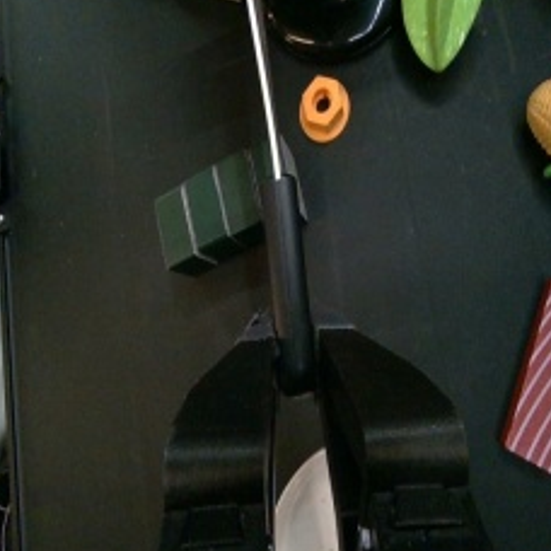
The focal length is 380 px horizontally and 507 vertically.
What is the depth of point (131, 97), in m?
0.293
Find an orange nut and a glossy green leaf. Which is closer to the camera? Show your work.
Orange nut: pixel (325, 107), depth ~ 25.0 cm
Glossy green leaf: pixel (441, 3), depth ~ 20.5 cm
Depths: 20.5 < 25.0
Closer to the camera: glossy green leaf
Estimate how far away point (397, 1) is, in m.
0.237
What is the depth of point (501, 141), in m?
0.223
